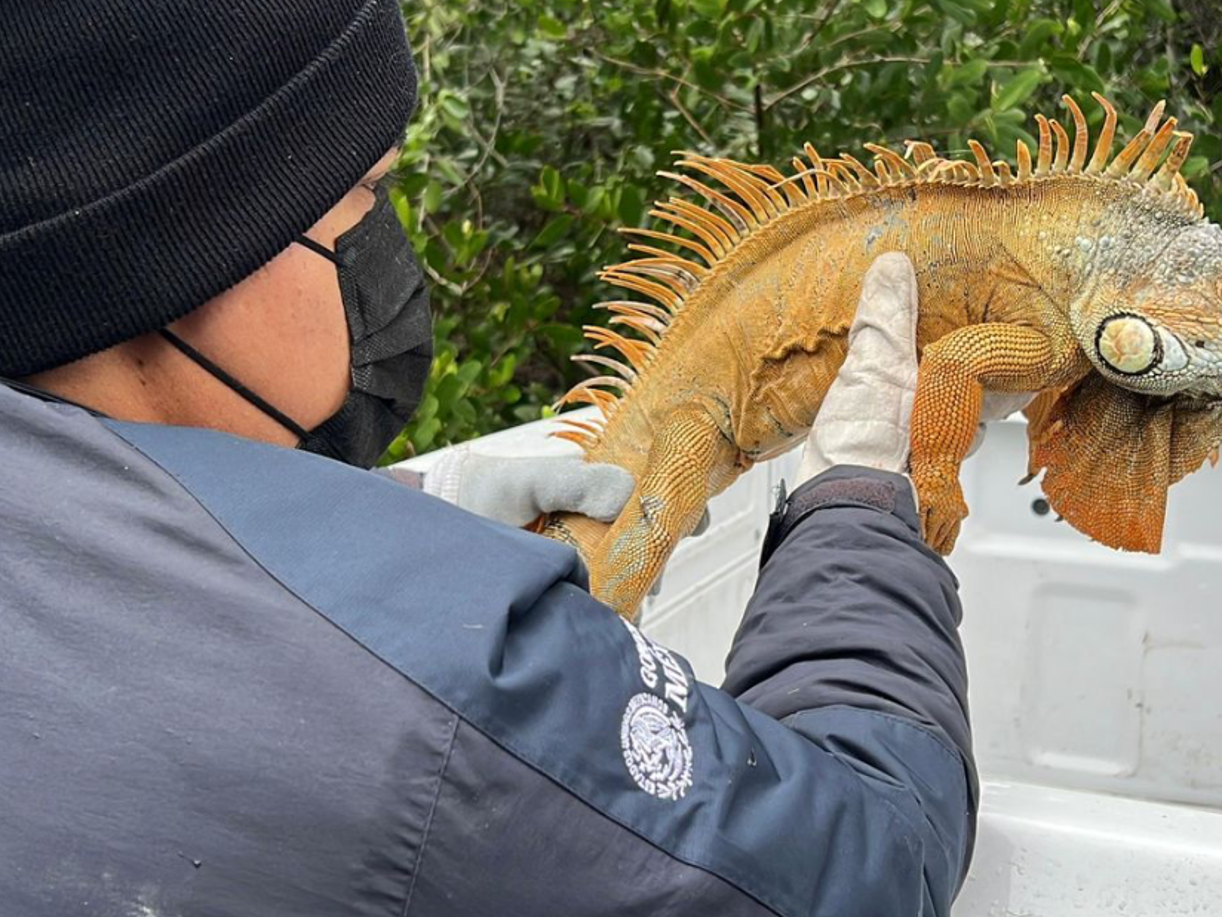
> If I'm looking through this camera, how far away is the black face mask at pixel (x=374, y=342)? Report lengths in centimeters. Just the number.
99.8
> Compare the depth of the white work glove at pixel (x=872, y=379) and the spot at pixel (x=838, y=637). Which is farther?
white work glove at pixel (x=872, y=379)
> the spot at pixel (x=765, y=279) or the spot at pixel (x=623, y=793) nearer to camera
spot at pixel (x=623, y=793)
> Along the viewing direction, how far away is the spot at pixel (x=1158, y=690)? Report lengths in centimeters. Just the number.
184.7
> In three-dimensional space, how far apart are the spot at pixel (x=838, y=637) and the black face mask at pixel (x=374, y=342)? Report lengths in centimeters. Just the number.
25.3
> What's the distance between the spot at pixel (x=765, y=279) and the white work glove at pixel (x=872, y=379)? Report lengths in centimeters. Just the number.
16.5
